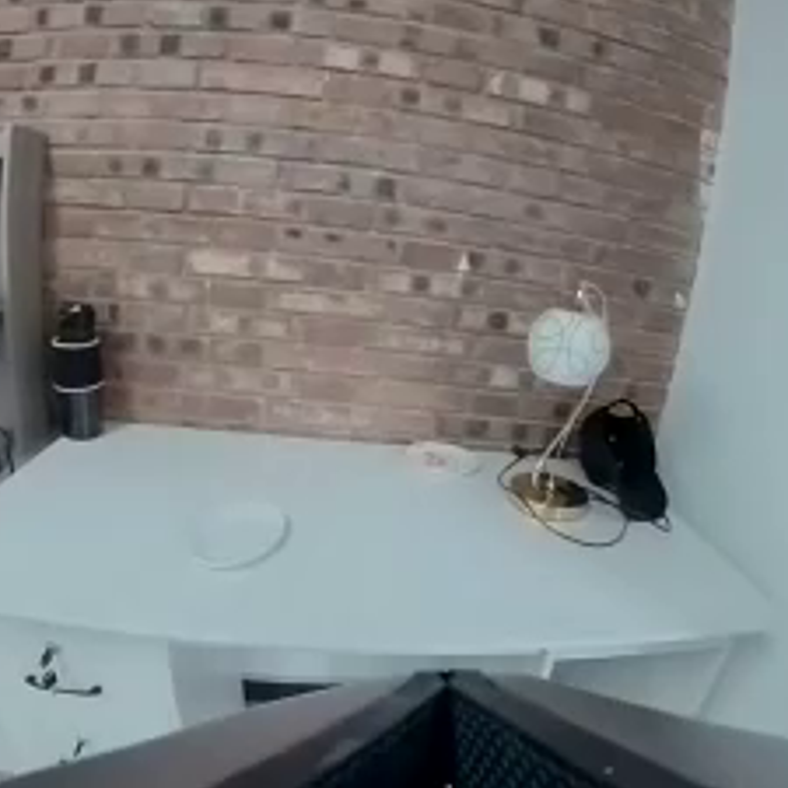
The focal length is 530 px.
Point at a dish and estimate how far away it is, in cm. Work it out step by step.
Pixel: (243, 541)
Edges: (194, 535), (285, 535)
Size in the image = 285 - 194 = 91 px
True size ≈ 12.7 cm
Depth = focal length × true size / size in the image = 530 × 12.7 / 91 = 74.0 cm
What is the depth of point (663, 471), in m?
1.192
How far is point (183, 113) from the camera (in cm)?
83.7
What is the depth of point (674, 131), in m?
1.004
